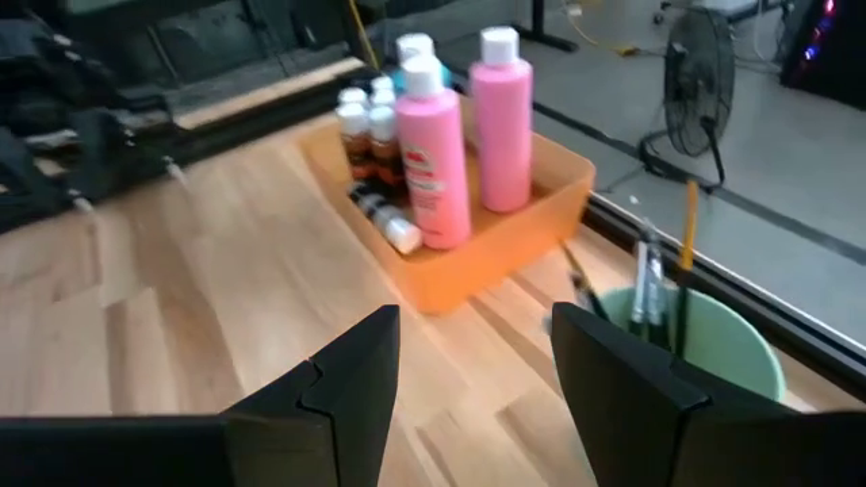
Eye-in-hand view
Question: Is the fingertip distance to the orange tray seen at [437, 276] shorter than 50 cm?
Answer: yes

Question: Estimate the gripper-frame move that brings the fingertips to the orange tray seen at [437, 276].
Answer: 0.014 m to the left, 0.079 m down, 0.194 m forward

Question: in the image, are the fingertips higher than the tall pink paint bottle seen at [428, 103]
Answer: no

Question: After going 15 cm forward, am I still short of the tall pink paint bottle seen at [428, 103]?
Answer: yes

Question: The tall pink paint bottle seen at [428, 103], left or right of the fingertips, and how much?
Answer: 0.021 m to the left

